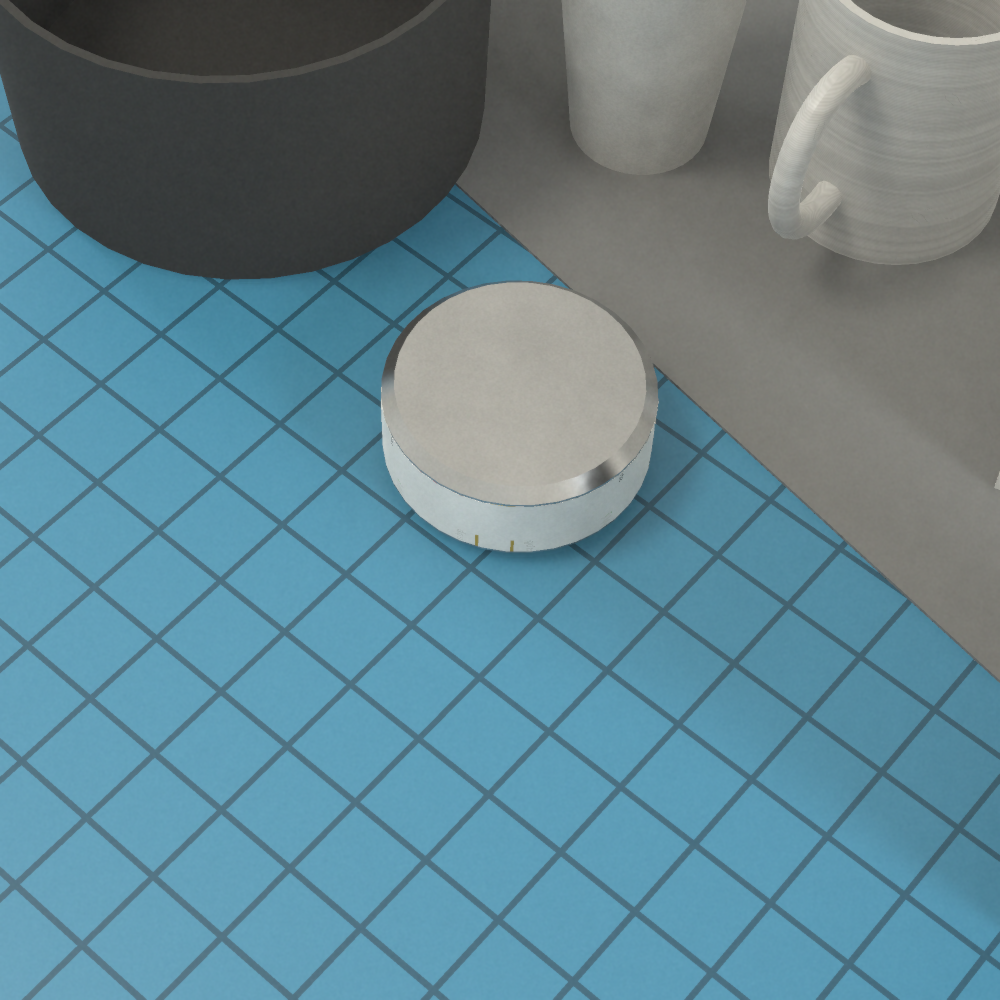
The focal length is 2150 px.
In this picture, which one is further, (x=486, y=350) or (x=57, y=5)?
(x=57, y=5)

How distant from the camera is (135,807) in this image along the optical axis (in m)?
0.613

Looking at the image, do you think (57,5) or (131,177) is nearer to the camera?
(131,177)

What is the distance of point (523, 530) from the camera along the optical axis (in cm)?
64.7

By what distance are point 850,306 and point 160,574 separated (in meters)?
0.245

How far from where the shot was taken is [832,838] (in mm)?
613

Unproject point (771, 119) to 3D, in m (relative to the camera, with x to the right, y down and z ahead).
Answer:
(0.096, -0.135, 0.762)

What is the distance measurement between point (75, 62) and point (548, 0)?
214mm

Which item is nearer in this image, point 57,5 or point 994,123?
point 994,123

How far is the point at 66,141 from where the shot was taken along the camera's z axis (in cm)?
68.5

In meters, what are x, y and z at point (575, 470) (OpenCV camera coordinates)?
(0.022, -0.009, 0.638)

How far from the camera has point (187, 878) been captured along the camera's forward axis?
0.602 m

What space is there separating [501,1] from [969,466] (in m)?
0.252

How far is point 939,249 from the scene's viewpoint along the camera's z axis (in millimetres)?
725

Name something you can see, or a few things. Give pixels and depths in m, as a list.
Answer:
- can [518,416]: 0.648 m

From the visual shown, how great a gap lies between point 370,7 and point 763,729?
0.315 meters

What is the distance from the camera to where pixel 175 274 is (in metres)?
0.720

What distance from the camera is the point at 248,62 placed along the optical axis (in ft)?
2.514
